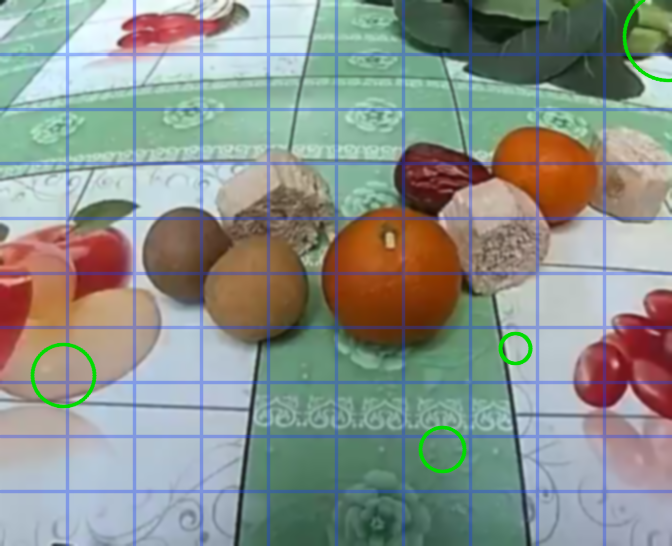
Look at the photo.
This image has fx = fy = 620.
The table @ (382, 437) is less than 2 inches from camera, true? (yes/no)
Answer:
No
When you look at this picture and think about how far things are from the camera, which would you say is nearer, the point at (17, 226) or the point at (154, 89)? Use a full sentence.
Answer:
Comparing how far the point at (17, 226) and the point at (154, 89) are from the camera, the nearer is the point at (17, 226).
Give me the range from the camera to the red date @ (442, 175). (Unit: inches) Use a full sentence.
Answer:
Relative to the camera, the red date @ (442, 175) sits at a depth of 6.7 inches.
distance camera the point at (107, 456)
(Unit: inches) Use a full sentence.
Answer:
Along the camera's viewing axis, the point at (107, 456) is 4.9 inches out.
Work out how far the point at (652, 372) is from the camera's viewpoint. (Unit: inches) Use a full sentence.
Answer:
Relative to the camera, the point at (652, 372) sits at a depth of 5.4 inches.
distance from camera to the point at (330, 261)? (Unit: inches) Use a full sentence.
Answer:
The distance between the lens and the point at (330, 261) is 5.3 inches.
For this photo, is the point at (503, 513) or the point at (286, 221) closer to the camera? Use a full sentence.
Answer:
Of the point at (286, 221) and the point at (503, 513), the one nearer the lens is the point at (503, 513).
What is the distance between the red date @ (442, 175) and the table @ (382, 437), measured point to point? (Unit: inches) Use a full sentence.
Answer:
distance from the red date @ (442, 175) to the table @ (382, 437) is roughly 3.1 inches
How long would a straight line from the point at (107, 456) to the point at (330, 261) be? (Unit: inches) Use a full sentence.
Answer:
Between the point at (107, 456) and the point at (330, 261), the distance is 2.6 inches.
